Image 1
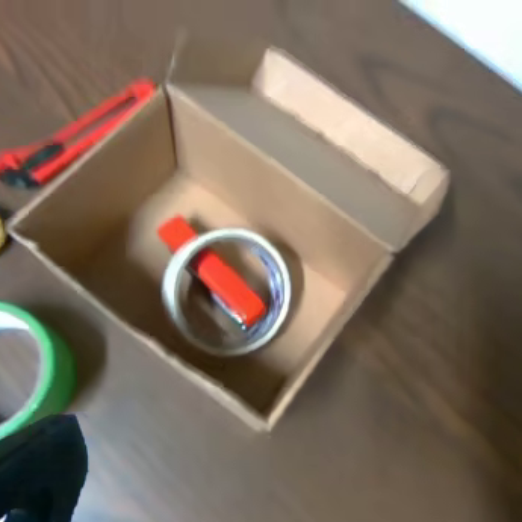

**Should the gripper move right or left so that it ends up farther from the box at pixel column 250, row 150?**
Right.

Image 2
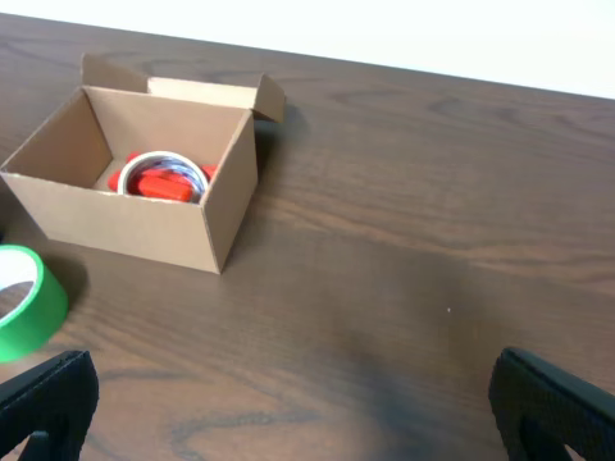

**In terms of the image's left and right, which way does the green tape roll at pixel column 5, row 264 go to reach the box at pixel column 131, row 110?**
Right.

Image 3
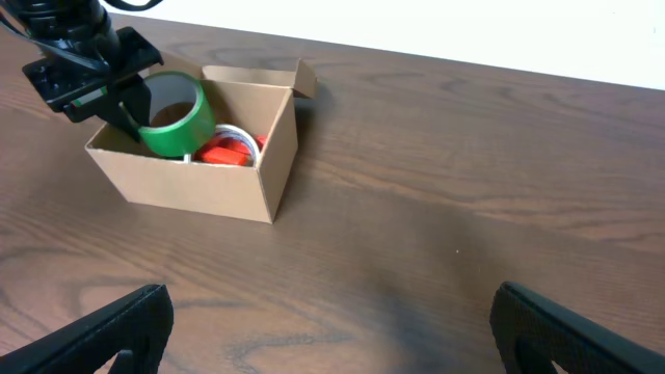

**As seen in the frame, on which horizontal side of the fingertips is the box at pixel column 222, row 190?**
Left.

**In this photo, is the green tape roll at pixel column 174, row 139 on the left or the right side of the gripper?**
Left.

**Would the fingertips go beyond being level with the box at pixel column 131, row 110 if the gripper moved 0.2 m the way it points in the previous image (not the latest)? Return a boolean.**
False

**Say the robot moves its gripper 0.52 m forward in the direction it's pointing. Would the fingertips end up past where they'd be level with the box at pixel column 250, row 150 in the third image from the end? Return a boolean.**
True

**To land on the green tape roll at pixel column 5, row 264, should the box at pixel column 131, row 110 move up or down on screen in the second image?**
Down.

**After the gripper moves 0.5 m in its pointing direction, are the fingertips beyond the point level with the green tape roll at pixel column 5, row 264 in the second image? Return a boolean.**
True

